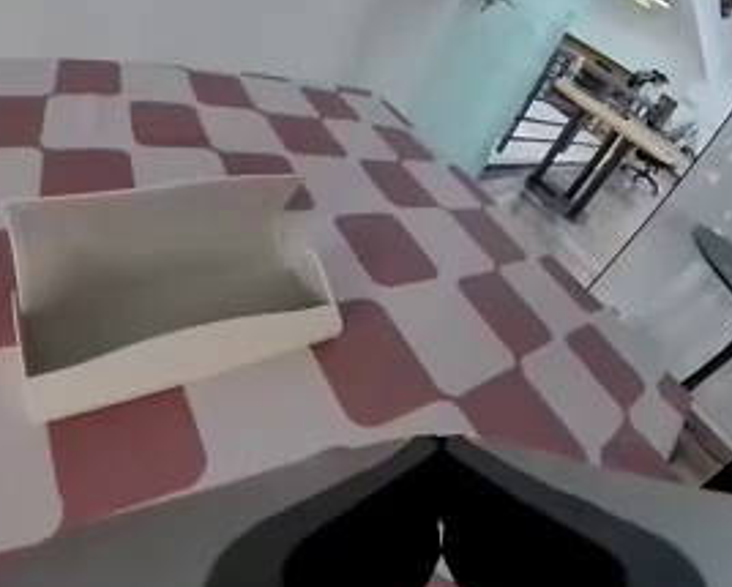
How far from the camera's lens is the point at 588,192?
2.634 meters

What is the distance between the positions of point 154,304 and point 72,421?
0.242 feet

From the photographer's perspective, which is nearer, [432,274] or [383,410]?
[383,410]

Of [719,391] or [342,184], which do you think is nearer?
[342,184]

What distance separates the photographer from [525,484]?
81 millimetres

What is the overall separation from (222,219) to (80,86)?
0.853ft

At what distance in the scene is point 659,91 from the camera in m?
2.858

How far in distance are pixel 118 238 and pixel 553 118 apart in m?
3.530

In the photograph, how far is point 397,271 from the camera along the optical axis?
0.322m

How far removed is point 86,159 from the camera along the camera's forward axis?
27.6cm

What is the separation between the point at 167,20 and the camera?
818 millimetres

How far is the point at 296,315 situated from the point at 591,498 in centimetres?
18.5

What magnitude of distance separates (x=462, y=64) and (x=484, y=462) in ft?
5.333

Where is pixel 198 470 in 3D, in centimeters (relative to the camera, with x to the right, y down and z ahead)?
(-7.5, 7.9, 17.8)

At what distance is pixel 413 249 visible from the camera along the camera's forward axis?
1.151 ft

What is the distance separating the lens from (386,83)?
132.6 centimetres

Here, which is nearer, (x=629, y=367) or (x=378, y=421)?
(x=378, y=421)

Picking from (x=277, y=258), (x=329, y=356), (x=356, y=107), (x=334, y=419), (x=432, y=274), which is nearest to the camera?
(x=334, y=419)

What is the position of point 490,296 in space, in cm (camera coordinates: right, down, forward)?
(10.6, 0.4, 34.4)

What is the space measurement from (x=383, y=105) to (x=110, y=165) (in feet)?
1.372

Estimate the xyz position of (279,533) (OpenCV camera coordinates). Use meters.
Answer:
(-0.015, 0.040, 0.065)

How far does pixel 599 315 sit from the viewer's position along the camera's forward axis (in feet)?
1.271

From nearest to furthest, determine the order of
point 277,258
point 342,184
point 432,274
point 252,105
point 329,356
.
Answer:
point 329,356 < point 277,258 < point 432,274 < point 342,184 < point 252,105
